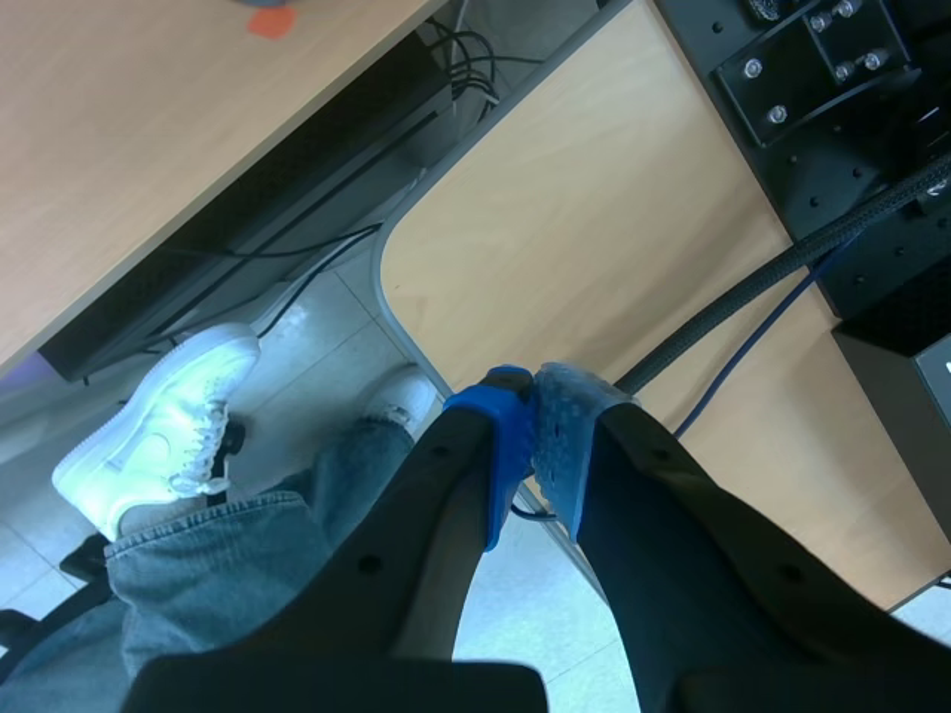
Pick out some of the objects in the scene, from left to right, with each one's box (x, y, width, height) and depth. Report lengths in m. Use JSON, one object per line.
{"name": "black box", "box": [40, 34, 412, 346], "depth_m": 0.526}
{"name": "white sneaker", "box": [52, 324, 208, 217], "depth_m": 0.659}
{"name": "white sneaker", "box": [364, 365, 73, 72], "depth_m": 1.148}
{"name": "black cable", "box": [615, 153, 336, 241], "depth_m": 0.319}
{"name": "black metal mounting plate", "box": [655, 0, 296, 319], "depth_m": 0.333}
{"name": "black cable", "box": [673, 241, 178, 199], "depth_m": 0.368}
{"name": "black box", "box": [834, 258, 117, 278], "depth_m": 0.330}

